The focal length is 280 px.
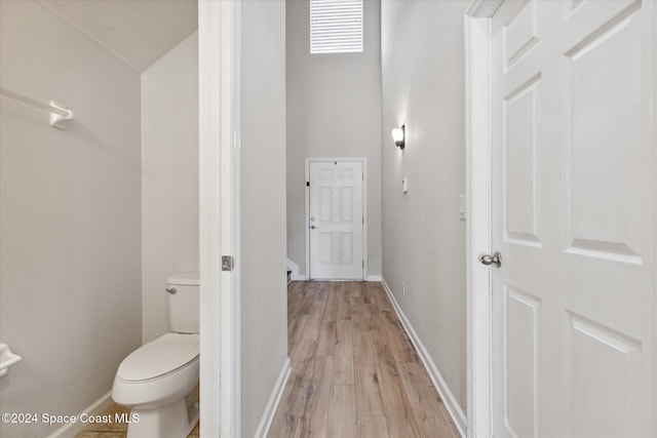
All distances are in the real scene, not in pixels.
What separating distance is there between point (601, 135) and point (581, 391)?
0.69 meters

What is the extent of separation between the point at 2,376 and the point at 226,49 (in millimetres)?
1563

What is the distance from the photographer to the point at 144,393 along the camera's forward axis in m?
1.21

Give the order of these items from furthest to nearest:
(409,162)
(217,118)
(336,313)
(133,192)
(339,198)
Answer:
(339,198)
(336,313)
(409,162)
(133,192)
(217,118)

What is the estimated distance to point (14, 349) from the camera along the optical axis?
3.95 ft

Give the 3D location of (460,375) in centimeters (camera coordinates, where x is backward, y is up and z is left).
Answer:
(-140, -78, -65)

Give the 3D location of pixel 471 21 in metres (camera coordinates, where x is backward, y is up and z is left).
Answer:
(-1.25, 0.88, -0.63)

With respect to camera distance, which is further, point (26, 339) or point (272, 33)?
point (272, 33)

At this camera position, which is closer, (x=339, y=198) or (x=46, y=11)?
(x=46, y=11)

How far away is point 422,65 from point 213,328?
219cm

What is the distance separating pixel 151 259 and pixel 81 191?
61cm

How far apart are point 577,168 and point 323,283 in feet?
13.2

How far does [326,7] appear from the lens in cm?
477

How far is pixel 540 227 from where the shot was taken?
3.04 feet

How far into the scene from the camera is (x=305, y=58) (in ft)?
15.7

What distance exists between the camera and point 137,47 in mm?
1773

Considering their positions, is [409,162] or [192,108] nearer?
[192,108]

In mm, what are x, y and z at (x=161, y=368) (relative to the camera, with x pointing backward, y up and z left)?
(-1298, -691, 769)

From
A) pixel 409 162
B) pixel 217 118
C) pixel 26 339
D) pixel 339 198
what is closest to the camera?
pixel 217 118

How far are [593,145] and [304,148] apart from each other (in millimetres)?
4342

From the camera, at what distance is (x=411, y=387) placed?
1.74m

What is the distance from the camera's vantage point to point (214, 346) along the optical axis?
0.99 m

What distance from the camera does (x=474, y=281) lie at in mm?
1234
